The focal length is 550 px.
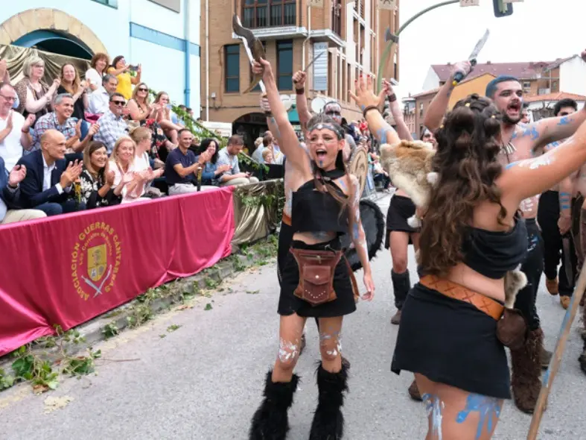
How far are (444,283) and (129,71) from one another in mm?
10244

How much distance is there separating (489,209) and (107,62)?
8.97 meters

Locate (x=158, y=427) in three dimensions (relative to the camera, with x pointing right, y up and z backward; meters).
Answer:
(-0.85, -1.31, -3.41)

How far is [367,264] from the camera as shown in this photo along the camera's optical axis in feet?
11.3

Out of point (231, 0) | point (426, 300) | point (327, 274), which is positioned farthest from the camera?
point (231, 0)

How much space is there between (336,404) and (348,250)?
144 centimetres

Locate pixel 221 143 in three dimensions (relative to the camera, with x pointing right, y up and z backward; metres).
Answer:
(-1.66, 1.77, -12.58)

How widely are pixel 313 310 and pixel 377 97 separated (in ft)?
4.21

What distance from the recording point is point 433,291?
2303 mm

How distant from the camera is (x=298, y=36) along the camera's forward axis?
31.5m

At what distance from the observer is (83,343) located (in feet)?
15.7

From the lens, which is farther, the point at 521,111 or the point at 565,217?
the point at 565,217

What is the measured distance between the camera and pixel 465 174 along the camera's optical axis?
7.10 feet

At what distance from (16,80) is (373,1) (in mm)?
38243

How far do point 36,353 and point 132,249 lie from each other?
1.78 metres

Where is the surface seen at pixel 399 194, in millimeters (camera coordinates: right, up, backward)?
(1061, 257, -5530)

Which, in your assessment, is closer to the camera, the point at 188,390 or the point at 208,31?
the point at 188,390

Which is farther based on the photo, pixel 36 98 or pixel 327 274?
pixel 36 98

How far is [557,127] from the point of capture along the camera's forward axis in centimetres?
373

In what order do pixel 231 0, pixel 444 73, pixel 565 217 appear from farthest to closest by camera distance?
pixel 444 73
pixel 231 0
pixel 565 217

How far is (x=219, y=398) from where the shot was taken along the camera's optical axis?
3.84 meters

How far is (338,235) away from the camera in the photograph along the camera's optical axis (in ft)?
10.8

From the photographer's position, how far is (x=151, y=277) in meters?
6.34
